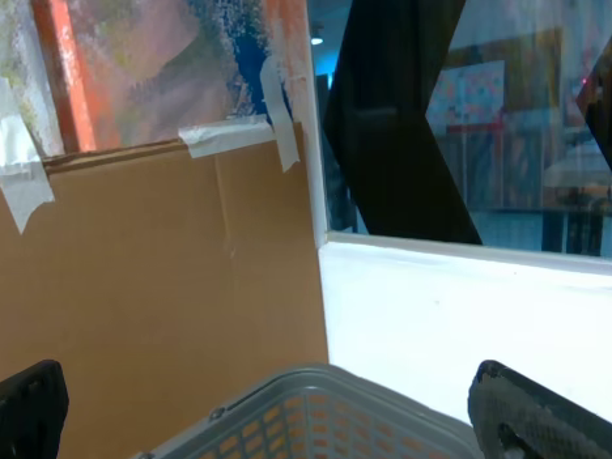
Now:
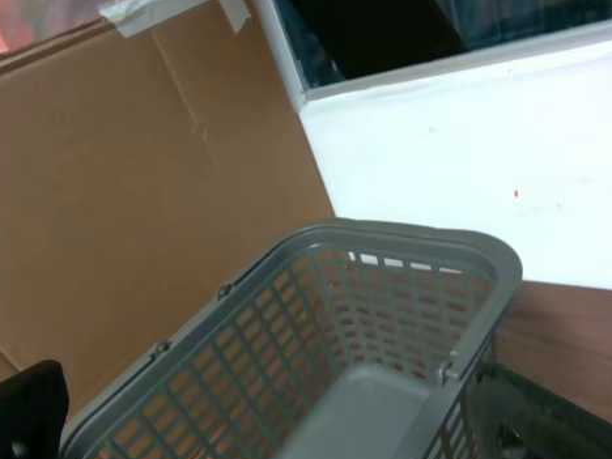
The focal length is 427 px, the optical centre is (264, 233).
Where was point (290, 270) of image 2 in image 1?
[282, 405]
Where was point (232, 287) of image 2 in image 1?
[225, 411]
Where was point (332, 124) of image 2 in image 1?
[347, 269]
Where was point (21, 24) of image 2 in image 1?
[113, 131]
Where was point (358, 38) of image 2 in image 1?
[388, 204]
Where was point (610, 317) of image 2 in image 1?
out of view
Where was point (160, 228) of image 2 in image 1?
[170, 329]
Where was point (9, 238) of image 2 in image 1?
[36, 311]
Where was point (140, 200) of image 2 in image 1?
[161, 300]
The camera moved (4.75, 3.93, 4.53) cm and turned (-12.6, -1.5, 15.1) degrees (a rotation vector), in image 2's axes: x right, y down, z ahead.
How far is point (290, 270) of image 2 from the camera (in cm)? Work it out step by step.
In image 1: (282, 405)
Lens distortion: small
Corrected for the turn = (282, 405) rotated by (12.6, 1.5, -15.1) degrees = (322, 293)
Shift in x = 322 - 290 = 32 px
Pixels from centre = 322 - 264 = 58 px
Depth = (focal length × move right - pixels from centre × move ahead) / shift = (427 × 4.75 - 58 × 4.53) / 32 = (2028.25 - 262.74) / 32 = 1765.51 / 32 = 55.2 cm
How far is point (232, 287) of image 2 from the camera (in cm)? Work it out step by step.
In image 1: (225, 411)
Lens distortion: small
Corrected for the turn = (225, 411) rotated by (12.6, 1.5, -15.1) degrees = (271, 312)
Shift in x = 271 - 232 = 39 px
Pixels from centre = 271 - 264 = 7 px
Depth = (focal length × move right - pixels from centre × move ahead) / shift = (427 × 4.75 - 7 × 4.53) / 39 = (2028.25 - 31.71) / 39 = 1996.54 / 39 = 51.2 cm
